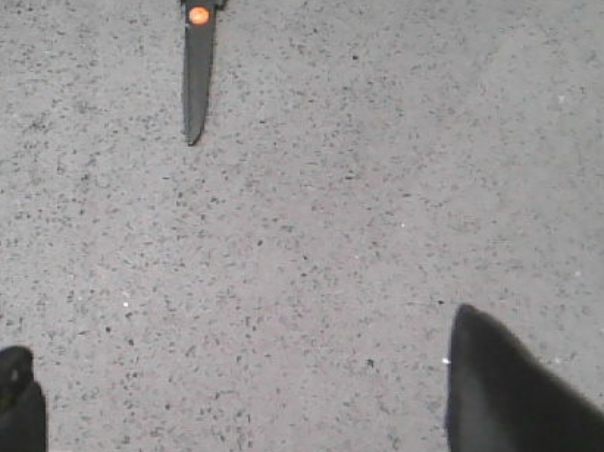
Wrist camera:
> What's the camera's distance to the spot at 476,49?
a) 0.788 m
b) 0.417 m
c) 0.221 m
b)
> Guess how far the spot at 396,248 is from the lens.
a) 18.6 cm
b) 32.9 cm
b)
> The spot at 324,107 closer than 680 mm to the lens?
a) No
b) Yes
b)
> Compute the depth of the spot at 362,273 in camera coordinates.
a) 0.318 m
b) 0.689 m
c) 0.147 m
a)
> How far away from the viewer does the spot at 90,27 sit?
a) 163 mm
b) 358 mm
b)
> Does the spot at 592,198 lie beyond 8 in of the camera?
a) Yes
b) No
a)
